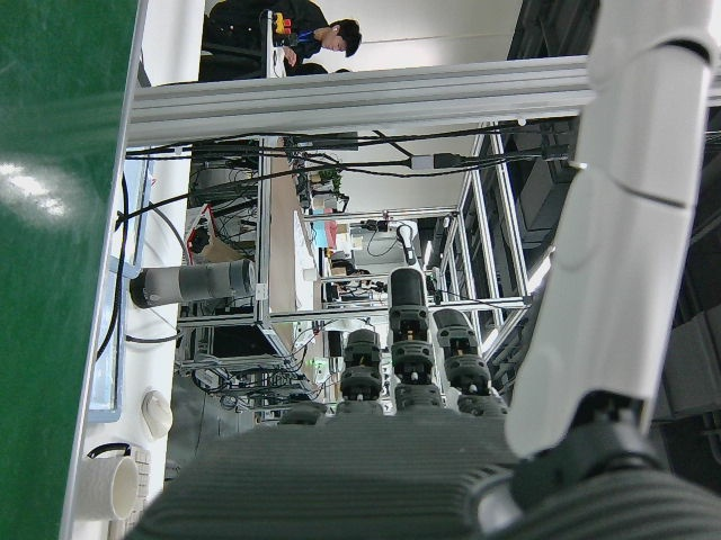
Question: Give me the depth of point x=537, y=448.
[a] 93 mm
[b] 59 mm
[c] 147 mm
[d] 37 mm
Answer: a

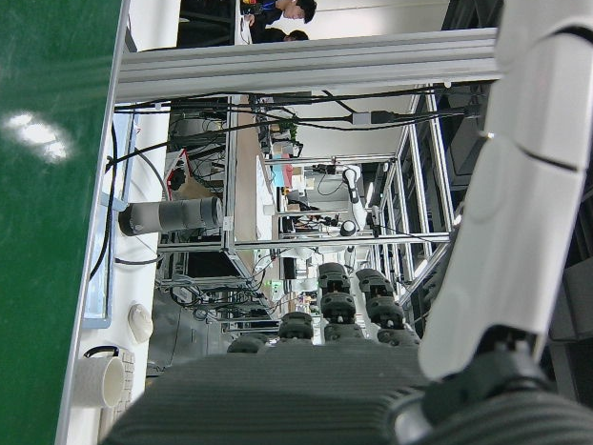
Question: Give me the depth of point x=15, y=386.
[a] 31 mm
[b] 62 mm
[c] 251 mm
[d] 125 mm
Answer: c

